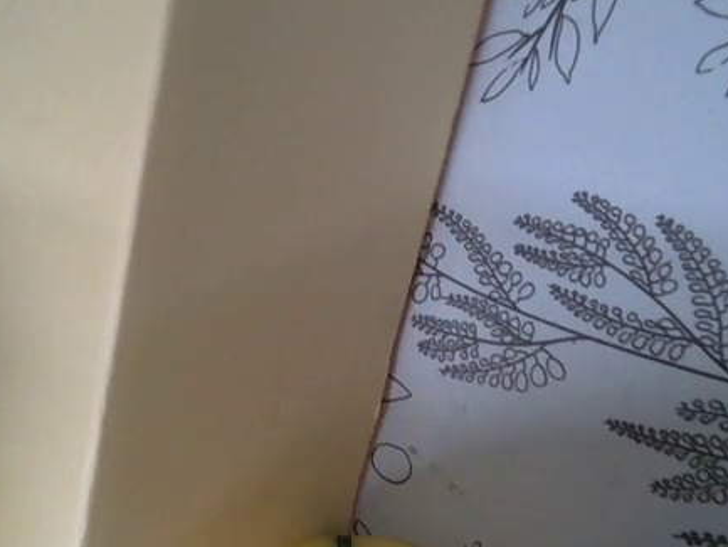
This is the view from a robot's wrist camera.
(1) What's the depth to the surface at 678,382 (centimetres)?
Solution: 7.1 centimetres
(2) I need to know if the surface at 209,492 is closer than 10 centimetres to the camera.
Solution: yes
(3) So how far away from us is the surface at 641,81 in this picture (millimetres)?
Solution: 74 millimetres
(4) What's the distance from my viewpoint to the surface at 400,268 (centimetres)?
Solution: 8.2 centimetres
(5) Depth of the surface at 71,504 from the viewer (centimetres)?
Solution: 6.1 centimetres
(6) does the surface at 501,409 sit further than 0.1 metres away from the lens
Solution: no
